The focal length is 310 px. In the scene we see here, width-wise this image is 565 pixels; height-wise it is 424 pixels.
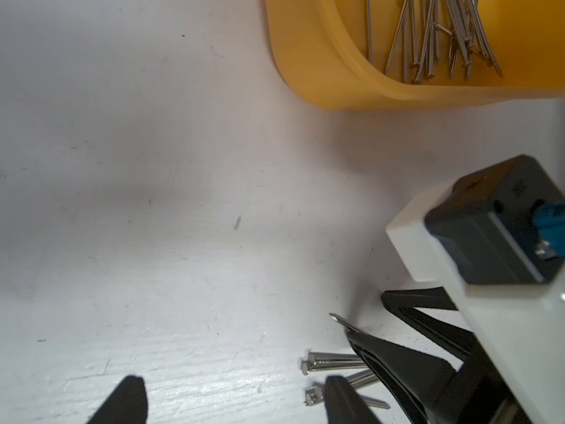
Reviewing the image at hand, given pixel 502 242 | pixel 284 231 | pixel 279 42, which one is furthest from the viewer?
pixel 284 231

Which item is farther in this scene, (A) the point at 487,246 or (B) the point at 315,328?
(B) the point at 315,328

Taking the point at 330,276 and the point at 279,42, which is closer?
the point at 279,42

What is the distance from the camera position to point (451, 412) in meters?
0.140

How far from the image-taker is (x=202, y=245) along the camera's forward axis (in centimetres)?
17.0

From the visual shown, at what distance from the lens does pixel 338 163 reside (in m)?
0.218

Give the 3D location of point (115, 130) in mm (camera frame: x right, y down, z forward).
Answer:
(-85, -38, 146)

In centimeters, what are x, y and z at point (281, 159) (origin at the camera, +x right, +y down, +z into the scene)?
(-0.2, -3.1, 19.6)

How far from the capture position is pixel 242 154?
18.2 centimetres

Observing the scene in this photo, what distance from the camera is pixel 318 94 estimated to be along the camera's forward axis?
17.9 cm

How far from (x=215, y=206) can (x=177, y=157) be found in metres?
0.033

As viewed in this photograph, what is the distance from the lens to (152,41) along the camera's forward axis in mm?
155

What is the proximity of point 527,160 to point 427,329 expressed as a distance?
130 mm

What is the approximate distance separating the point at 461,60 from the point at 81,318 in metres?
0.322

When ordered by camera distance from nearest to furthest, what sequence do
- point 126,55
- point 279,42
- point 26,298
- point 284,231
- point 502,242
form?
1. point 502,242
2. point 26,298
3. point 126,55
4. point 279,42
5. point 284,231

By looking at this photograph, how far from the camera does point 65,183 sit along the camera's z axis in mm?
135

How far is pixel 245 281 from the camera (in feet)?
0.601

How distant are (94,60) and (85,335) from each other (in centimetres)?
12.7

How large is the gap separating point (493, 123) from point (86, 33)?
32.8 cm

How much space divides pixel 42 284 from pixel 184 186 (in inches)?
3.19

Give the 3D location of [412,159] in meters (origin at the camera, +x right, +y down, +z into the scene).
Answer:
(0.097, -0.037, 0.254)

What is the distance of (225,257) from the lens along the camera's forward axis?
0.579 ft
